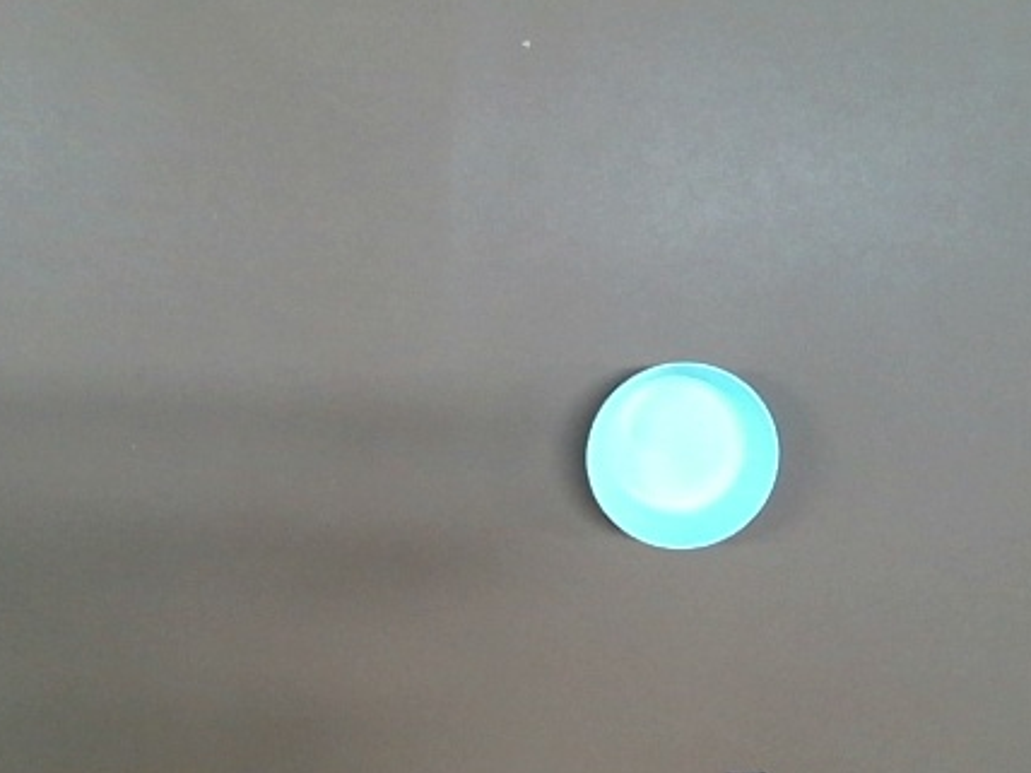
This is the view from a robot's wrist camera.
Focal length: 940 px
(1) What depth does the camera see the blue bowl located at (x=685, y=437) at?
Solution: approx. 62.0 cm
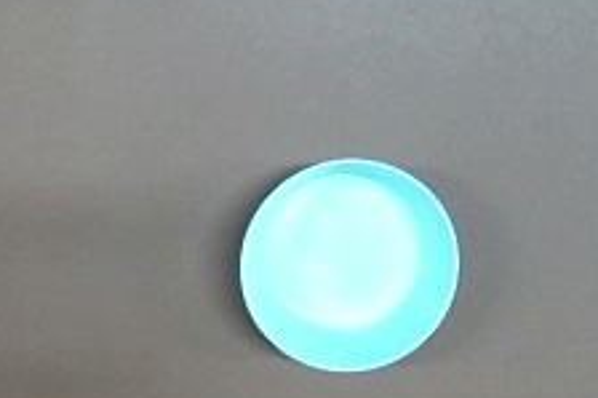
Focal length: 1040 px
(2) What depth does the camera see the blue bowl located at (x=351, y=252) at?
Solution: approx. 60.6 cm
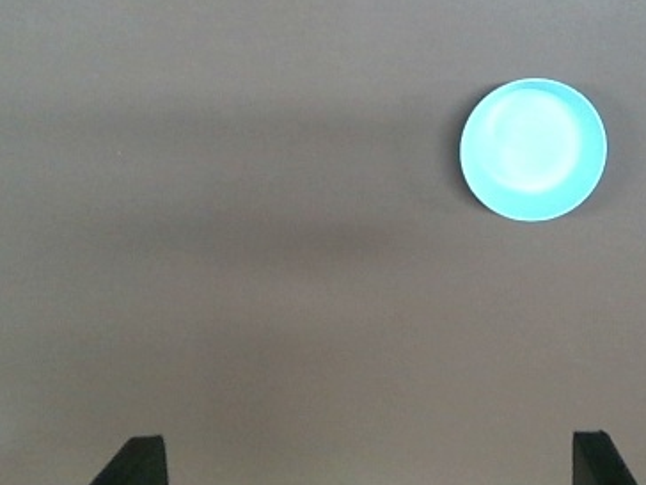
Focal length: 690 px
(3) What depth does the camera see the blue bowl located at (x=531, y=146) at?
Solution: approx. 60.3 cm
